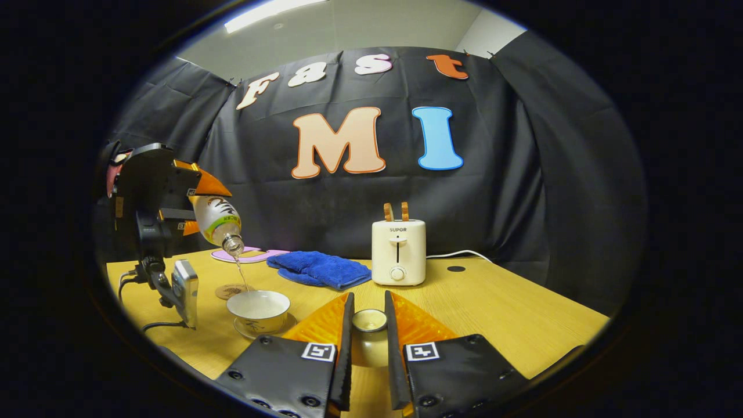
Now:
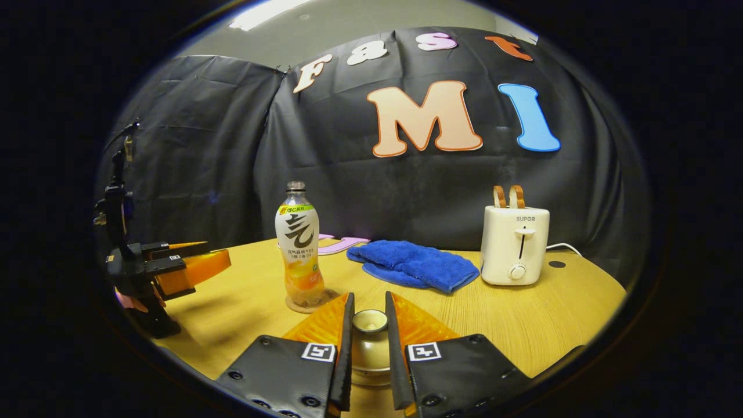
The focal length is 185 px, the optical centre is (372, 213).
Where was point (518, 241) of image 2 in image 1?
[394, 248]
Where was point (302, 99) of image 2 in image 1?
[242, 117]
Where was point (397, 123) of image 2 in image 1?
[314, 148]
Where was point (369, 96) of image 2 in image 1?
[295, 122]
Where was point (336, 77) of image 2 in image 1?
[274, 98]
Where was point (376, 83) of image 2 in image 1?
[305, 108]
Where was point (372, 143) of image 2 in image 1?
[292, 165]
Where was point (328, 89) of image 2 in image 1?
[265, 110]
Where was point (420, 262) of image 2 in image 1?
[320, 266]
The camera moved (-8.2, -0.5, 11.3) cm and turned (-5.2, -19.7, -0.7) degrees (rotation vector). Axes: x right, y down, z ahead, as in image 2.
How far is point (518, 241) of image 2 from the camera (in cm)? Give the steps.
In image 1: (394, 248)
Lens distortion: too large to triangulate
Estimated depth: about 26.2 cm
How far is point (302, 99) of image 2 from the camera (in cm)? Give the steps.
In image 1: (242, 117)
Lens distortion: too large to triangulate
Estimated depth: about 81.5 cm
